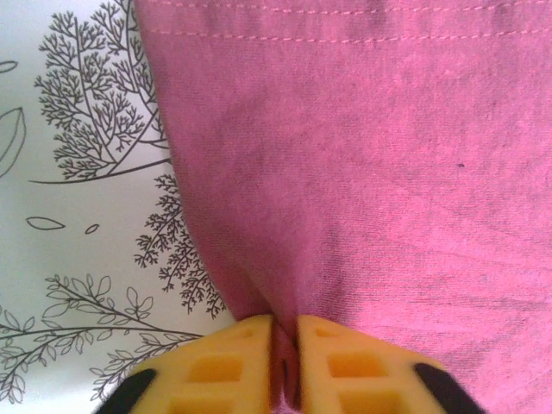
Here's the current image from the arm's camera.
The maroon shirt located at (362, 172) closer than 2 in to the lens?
no
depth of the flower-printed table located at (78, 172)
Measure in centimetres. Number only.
8.3
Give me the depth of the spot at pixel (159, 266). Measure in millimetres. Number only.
89
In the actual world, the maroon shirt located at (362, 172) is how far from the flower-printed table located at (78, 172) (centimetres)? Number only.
7.2
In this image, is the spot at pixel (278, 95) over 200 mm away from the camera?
no
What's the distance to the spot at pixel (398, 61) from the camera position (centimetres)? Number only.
8.4
